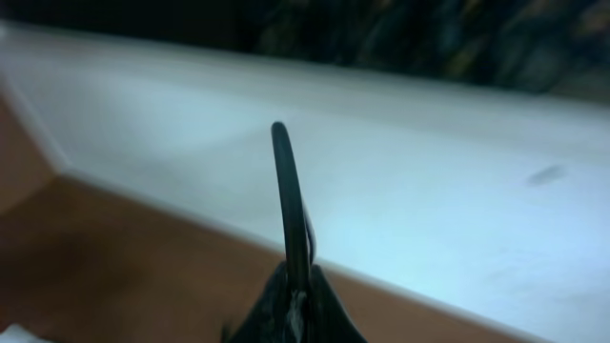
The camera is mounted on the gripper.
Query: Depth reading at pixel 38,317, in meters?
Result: 0.570
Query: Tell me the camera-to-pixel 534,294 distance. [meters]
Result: 0.462
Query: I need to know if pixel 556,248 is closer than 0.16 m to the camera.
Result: No
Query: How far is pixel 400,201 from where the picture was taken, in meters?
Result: 0.458
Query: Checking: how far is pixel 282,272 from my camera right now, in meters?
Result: 0.084
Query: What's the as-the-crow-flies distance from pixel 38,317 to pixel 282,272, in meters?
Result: 0.729
